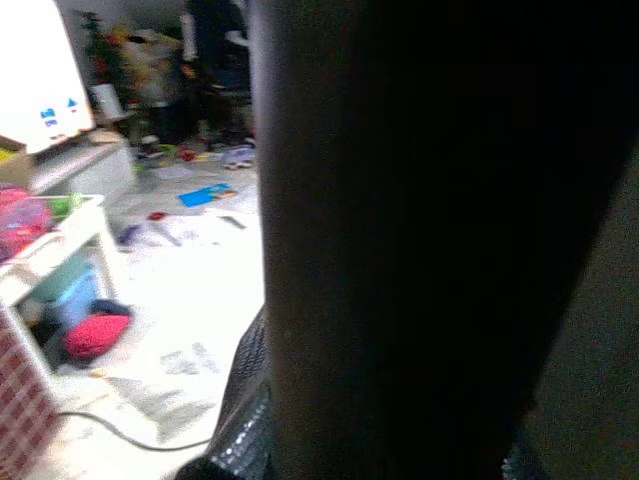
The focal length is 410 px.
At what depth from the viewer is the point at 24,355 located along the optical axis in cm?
92.1

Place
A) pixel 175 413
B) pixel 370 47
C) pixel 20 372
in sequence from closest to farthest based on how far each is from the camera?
pixel 370 47, pixel 20 372, pixel 175 413

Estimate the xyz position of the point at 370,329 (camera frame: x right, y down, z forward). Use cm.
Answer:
(0.8, 1.4, 6.1)

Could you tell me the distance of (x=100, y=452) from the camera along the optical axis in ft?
3.09

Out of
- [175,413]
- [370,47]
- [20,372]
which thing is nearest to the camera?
[370,47]

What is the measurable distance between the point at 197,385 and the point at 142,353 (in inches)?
9.20

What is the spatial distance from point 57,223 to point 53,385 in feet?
1.36

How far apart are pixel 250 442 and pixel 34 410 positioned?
44.83 inches

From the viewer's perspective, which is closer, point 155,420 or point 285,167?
point 285,167

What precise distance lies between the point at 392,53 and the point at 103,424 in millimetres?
1198

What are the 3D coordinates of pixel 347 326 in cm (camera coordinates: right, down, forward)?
(0.4, 1.4, 6.1)

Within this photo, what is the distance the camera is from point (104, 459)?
36.46 inches

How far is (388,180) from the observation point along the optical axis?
0.176 feet

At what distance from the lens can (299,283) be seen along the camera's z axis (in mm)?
62

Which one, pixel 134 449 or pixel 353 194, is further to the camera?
pixel 134 449

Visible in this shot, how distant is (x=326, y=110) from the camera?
0.05 meters

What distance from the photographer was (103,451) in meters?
0.94

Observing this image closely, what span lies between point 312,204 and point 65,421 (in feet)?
4.07

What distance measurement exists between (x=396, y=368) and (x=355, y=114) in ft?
0.12

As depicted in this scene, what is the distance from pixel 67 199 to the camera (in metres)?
1.20

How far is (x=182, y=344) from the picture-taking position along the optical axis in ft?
4.02

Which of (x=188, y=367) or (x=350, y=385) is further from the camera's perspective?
(x=188, y=367)

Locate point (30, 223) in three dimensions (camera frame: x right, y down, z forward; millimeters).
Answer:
(-711, -31, 1004)
